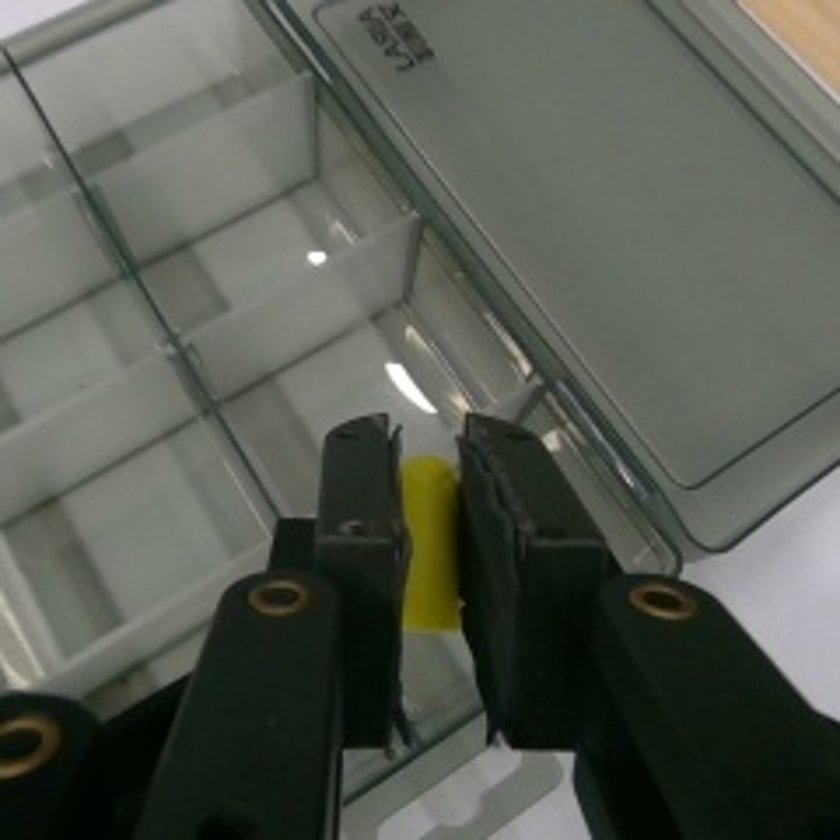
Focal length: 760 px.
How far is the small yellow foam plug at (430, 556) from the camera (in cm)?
8.8
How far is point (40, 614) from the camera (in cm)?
18.7
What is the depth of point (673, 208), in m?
0.22
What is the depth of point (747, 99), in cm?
22.9
